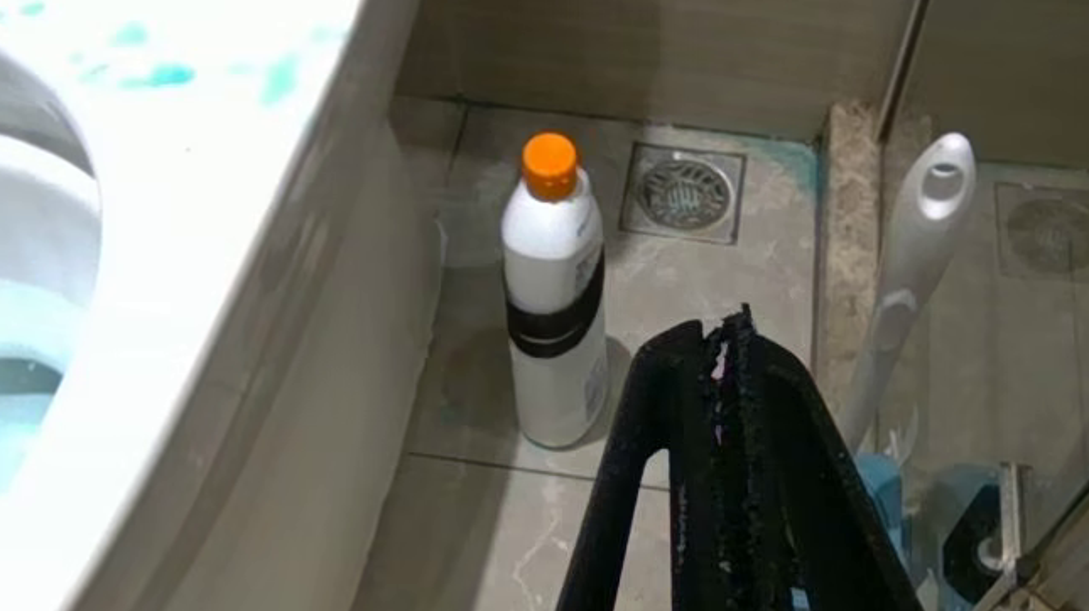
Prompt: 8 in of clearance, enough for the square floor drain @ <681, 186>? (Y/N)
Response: Y

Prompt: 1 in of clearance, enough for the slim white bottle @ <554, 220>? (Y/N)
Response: N

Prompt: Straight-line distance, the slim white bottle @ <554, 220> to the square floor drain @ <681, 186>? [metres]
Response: 0.362 m

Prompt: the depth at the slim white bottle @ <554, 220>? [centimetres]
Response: 63.6 cm

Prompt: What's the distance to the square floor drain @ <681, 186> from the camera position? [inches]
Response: 38.3 in

